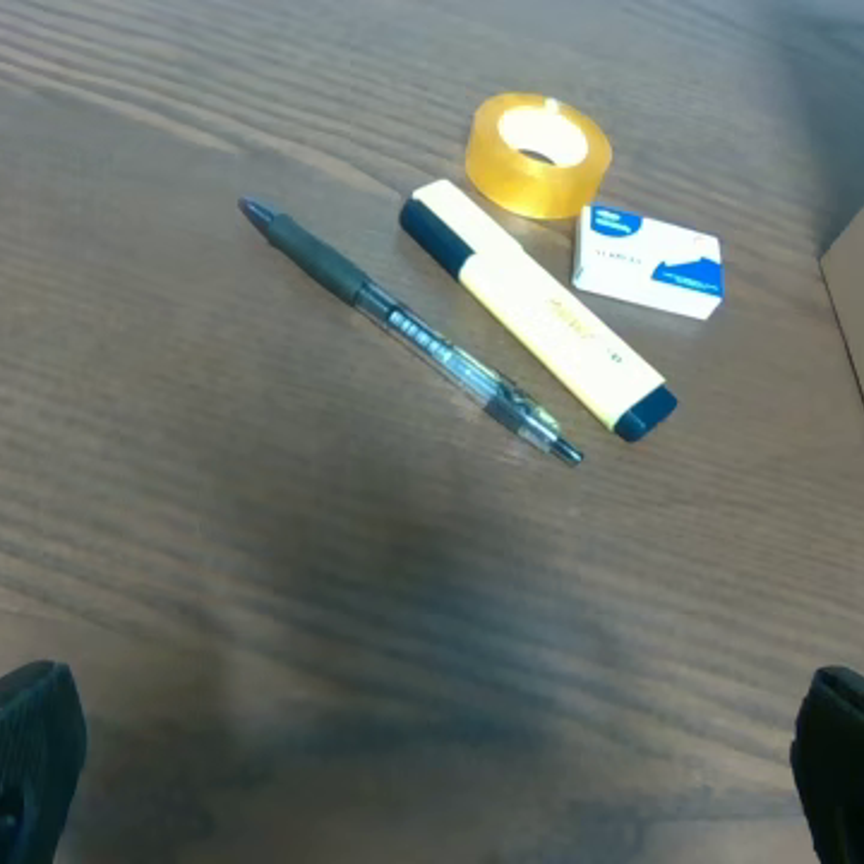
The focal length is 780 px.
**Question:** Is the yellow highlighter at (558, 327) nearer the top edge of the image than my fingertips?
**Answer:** Yes.

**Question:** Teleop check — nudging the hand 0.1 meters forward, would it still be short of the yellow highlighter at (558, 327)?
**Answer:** Yes

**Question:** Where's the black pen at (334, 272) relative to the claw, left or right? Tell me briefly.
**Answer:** The black pen at (334, 272)? left.

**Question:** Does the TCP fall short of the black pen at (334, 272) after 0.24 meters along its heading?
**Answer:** No

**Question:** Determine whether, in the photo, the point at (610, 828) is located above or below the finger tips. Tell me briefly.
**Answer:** The point at (610, 828) appears below the finger tips in the photo.

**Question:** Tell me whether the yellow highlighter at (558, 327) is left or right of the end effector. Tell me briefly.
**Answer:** Easy: right.

